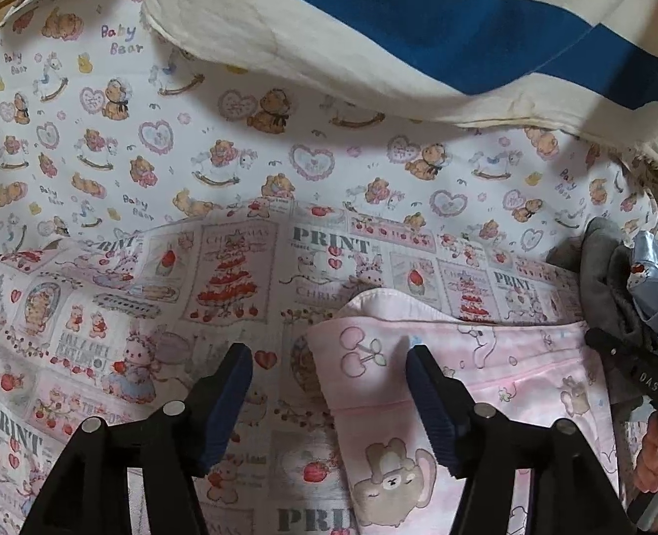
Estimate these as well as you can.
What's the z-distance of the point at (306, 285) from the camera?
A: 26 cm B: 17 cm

B: 17 cm

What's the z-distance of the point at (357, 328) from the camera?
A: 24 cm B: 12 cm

B: 12 cm

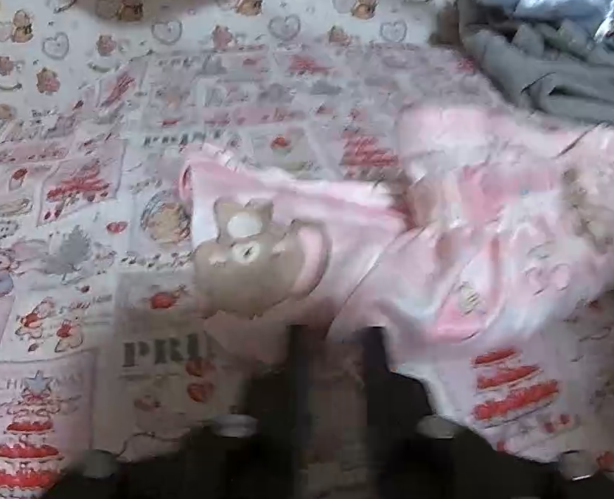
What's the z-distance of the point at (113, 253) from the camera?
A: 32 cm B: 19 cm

B: 19 cm

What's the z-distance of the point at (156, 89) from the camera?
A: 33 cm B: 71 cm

A: 33 cm

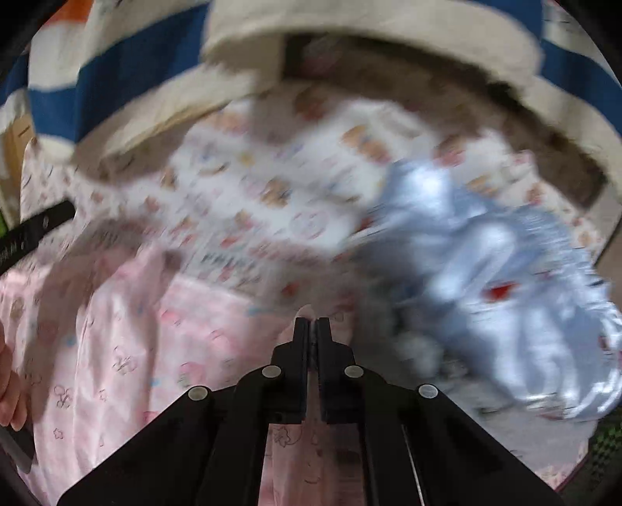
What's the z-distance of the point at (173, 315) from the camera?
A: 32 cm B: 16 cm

B: 16 cm

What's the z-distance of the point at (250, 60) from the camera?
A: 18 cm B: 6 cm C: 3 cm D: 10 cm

D: 10 cm

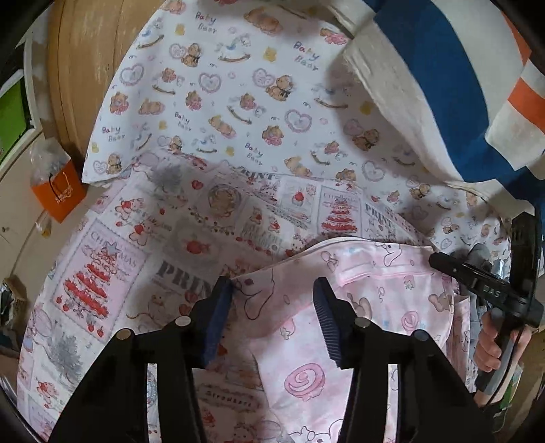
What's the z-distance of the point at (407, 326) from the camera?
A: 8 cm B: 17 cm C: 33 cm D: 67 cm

B: 17 cm

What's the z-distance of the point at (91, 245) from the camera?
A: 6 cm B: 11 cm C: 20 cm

B: 11 cm

